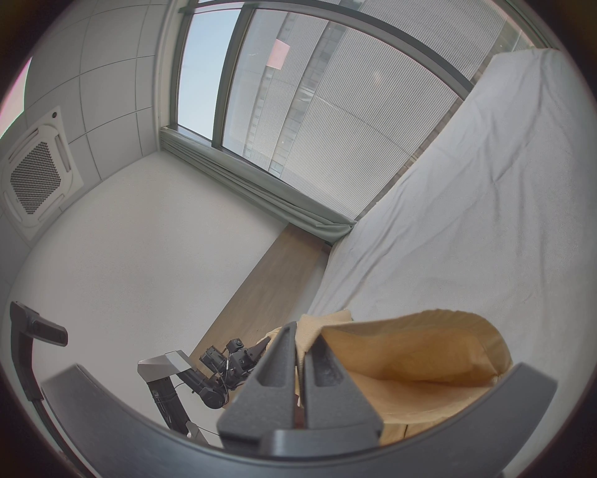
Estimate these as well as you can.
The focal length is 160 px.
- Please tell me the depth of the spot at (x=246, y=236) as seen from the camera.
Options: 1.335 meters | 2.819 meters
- 1.335 meters
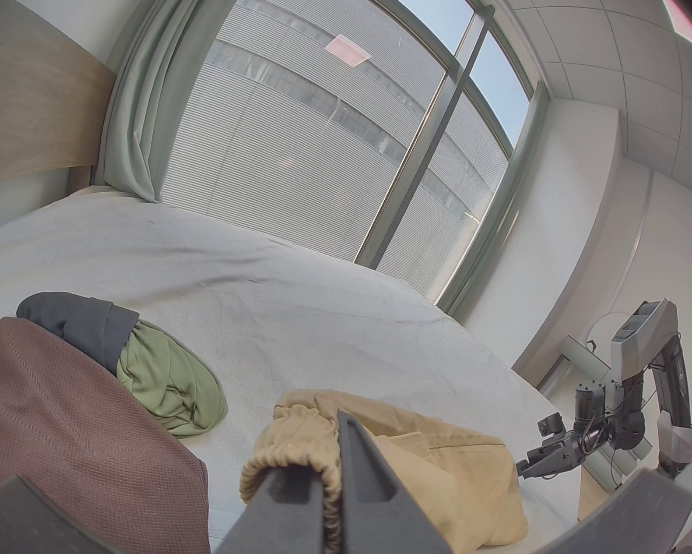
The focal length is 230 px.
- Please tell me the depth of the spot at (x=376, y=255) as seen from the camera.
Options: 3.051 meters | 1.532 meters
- 1.532 meters
